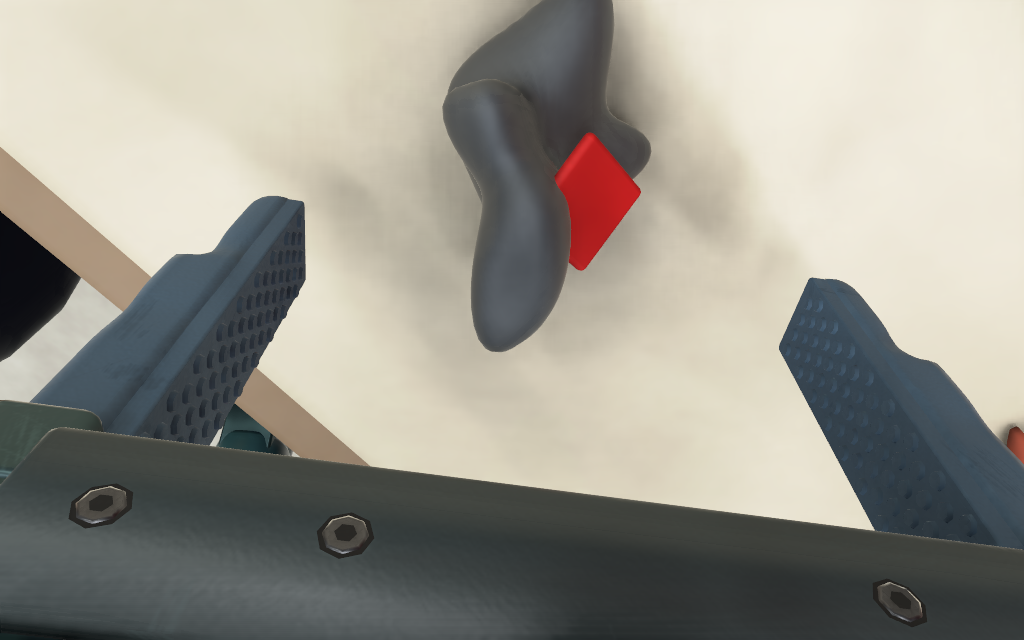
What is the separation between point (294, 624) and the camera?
51 mm

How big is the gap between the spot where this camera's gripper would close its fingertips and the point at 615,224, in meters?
0.020

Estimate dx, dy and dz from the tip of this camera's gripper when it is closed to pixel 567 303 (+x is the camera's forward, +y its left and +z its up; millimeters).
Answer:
(50, -7, -5)

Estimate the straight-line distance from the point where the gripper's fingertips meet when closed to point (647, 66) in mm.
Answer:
59

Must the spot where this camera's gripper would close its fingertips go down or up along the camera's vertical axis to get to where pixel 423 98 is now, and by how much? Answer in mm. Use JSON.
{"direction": "up", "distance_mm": 46}

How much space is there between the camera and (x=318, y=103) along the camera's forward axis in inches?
6.76

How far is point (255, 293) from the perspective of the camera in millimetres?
120

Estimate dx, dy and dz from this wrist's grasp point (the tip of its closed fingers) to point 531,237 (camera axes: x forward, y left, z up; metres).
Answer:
(-0.011, 0.005, 0.008)

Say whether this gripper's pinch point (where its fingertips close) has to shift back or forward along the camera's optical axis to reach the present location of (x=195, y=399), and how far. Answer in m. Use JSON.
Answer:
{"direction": "back", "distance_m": 0.053}

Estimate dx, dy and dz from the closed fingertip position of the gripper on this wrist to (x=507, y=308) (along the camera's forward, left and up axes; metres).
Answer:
(0.001, 0.011, -0.007)

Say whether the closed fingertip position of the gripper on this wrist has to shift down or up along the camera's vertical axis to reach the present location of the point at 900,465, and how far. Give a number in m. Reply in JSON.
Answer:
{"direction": "down", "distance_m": 0.033}

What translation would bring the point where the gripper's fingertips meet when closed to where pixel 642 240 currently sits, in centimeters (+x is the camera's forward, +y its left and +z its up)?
(3.8, -2.7, 1.3)

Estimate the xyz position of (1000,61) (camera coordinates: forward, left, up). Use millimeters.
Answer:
(162, -117, 62)

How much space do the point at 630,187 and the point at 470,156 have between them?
0.038 m

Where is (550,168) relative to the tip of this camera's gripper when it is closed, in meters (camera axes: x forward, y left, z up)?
(-0.008, 0.001, 0.023)

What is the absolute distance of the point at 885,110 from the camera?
0.554 ft

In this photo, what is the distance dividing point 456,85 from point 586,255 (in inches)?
1.92

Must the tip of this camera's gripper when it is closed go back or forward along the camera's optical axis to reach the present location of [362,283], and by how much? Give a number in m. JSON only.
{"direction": "forward", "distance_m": 0.048}

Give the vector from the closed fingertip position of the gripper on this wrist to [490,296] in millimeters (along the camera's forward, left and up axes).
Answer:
(0, 14, -4)

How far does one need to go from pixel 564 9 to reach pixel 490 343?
7.6 cm
